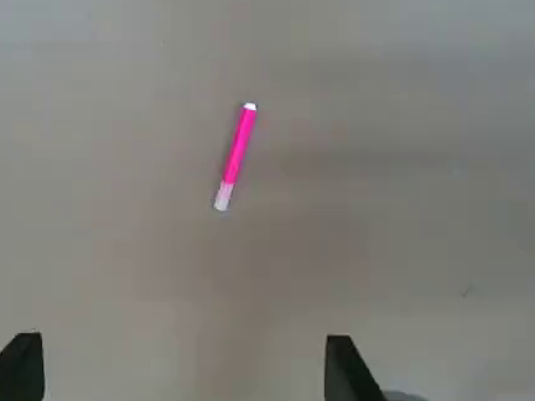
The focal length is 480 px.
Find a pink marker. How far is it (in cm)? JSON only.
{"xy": [250, 110], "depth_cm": 54.9}
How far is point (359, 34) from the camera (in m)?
0.538
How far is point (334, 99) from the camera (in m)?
0.558
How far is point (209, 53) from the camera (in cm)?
53.7
